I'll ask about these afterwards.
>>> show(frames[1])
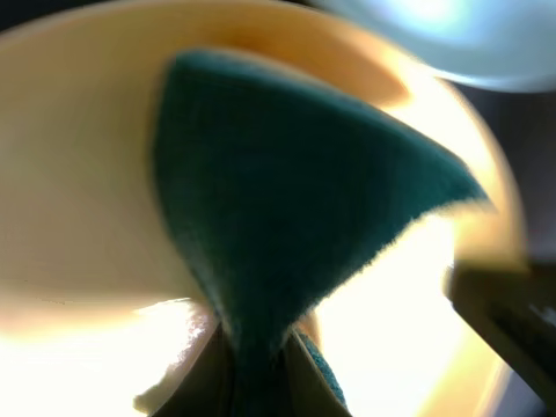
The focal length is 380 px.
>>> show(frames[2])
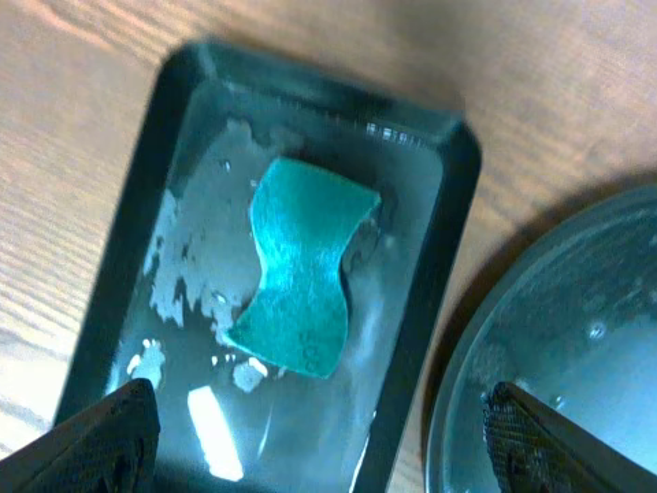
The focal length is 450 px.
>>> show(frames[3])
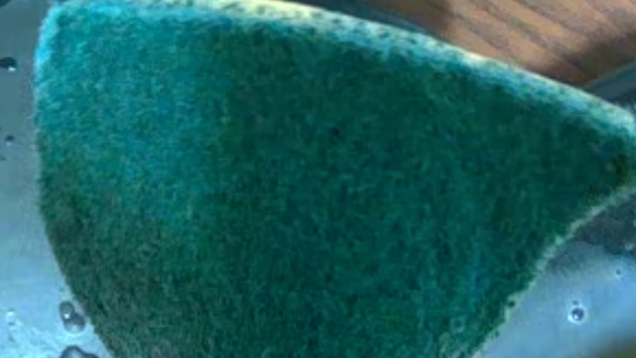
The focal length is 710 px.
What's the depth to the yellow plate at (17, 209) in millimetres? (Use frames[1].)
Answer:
93 millimeters
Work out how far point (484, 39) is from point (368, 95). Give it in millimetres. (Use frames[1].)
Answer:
37 millimeters
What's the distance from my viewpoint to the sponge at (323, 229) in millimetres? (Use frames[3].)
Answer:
71 millimeters
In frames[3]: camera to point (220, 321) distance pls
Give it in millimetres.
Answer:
73 millimeters
